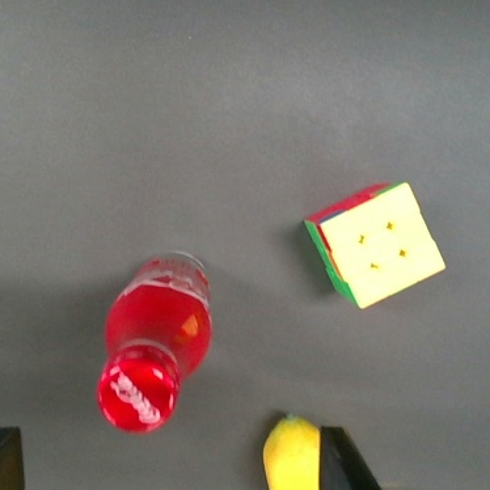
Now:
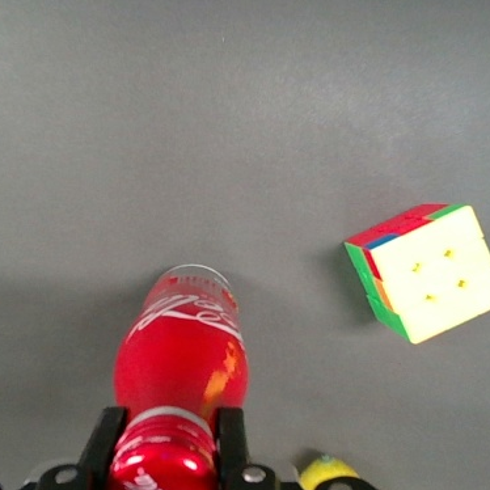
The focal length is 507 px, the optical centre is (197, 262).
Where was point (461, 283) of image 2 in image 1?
[402, 253]
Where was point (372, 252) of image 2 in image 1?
[322, 225]
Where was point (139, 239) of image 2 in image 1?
[118, 220]
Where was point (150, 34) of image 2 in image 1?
[123, 34]
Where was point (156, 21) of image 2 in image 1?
[129, 22]
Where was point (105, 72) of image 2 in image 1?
[84, 70]
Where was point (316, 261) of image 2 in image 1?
[279, 238]
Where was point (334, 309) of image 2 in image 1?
[297, 282]
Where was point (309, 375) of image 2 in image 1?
[275, 342]
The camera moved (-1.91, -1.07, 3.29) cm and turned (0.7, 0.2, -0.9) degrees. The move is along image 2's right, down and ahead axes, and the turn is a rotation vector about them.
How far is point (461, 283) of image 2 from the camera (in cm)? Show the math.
Same point in image 1: (402, 253)
Lens distortion: small
Without the rotation = (402, 253) rotated by (-0.7, -0.2, 0.9) degrees = (400, 262)
Parallax in x = 400 - 461 = -61 px
Pixels from centre = 400 - 197 = 203 px
Depth = (focal length * move right - pixels from centre * move ahead) / parallax = (507 * (-1.91) - 203 * 3.29) / (-61) = (-968.37 - 667.87) / (-61) = -1636.24 / (-61) = 26.8 cm
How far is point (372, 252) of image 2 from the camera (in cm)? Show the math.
Same point in image 1: (322, 225)
Lens distortion: small
Without the rotation = (322, 225) rotated by (-0.7, -0.2, 0.9) degrees = (321, 233)
Parallax in x = 321 - 372 = -51 px
Pixels from centre = 321 - 197 = 124 px
Depth = (focal length * move right - pixels from centre * move ahead) / parallax = (507 * (-1.91) - 124 * 3.29) / (-51) = (-968.37 - 407.96) / (-51) = -1376.33 / (-51) = 27.0 cm
